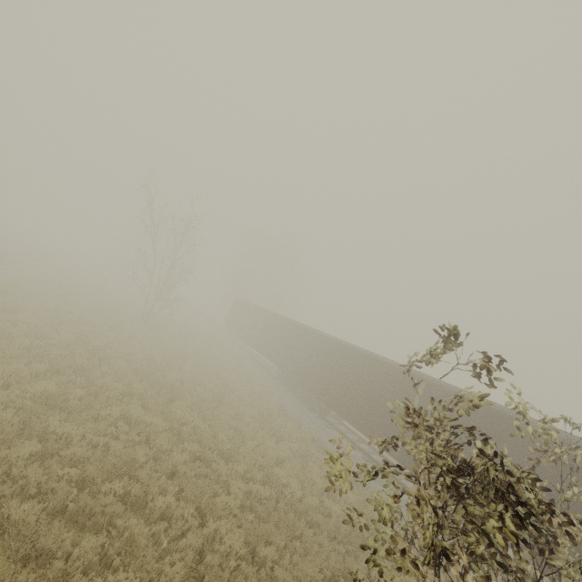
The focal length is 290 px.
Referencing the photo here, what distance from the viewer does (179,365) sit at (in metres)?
17.5

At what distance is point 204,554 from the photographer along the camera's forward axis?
5.99 m

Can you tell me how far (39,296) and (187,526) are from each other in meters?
17.7

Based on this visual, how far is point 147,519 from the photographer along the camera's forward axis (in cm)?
643

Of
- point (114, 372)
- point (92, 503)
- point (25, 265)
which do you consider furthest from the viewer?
point (25, 265)

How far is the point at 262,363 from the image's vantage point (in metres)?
28.2

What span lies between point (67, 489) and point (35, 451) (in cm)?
141

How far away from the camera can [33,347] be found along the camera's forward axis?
37.4 feet

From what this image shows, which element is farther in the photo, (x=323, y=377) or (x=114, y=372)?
(x=323, y=377)

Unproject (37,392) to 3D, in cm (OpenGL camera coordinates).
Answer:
(-719, -288, -827)

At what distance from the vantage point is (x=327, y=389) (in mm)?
17359

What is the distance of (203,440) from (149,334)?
1374 cm

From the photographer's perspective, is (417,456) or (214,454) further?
(214,454)

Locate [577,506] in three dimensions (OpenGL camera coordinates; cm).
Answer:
(793, -597, -805)

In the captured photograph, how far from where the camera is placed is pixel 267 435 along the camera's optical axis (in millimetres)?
12914

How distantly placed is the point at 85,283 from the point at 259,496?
28768 mm

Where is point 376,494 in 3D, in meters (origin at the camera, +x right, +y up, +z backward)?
(1.07, -2.53, -3.62)

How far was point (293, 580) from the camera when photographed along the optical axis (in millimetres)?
5871

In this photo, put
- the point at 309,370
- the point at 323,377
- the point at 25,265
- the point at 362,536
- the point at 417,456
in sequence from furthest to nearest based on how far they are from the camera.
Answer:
the point at 25,265 → the point at 309,370 → the point at 323,377 → the point at 362,536 → the point at 417,456

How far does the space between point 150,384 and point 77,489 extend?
6.40m

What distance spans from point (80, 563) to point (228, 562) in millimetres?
2692

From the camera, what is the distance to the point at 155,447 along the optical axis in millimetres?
8625

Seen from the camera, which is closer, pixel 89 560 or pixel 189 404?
pixel 89 560
